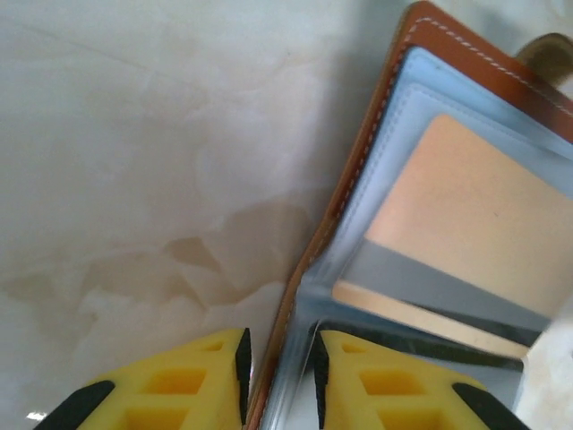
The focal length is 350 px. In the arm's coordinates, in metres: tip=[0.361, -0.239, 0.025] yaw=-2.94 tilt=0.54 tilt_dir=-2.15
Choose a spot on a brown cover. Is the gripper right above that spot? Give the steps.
Brown cover: pixel (426, 27)
Where the gripper would land: (279, 342)
Gap right in the image ~ 0.032 m
Gap up in the image ~ 0.082 m
Image right, in the arm's axes = (cos(yaw), sin(yaw)) = (cos(-2.94), sin(-2.94)) = (-0.980, -0.200)
Image up, in the arm's axes = (-sin(yaw), cos(yaw)) = (0.200, -0.980)
Move = gap right * image right + gap up * image up = 0.032 * (-0.980, -0.200) + 0.082 * (0.200, -0.980) = (-0.015, -0.087) m
Goal = tip + move = (0.361, -0.239) + (-0.015, -0.087) = (0.346, -0.326) m
Length of the move = sqrt((-0.015)**2 + (-0.087)**2) = 0.088 m
Lined up (within 0.02 m)? 0.088 >= 0.02, so no
